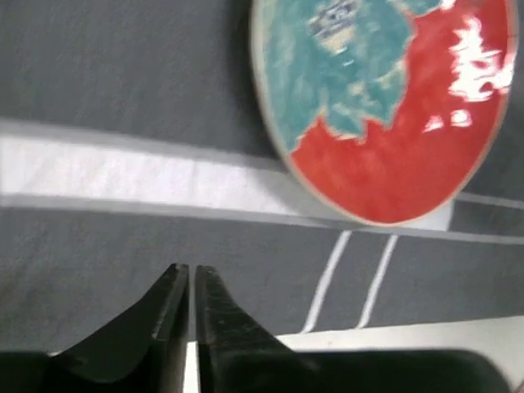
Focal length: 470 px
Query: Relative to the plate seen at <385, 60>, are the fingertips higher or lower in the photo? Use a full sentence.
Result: The fingertips are lower in the photo.
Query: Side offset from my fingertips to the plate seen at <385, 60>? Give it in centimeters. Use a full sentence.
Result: The lateral move that lines the hand up with the plate seen at <385, 60> is 11.8 cm to the right.
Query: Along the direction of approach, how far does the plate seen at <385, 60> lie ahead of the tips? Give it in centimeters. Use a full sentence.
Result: Depth-wise, along the approach, the plate seen at <385, 60> lies in front of the fingers by 18.2 cm.
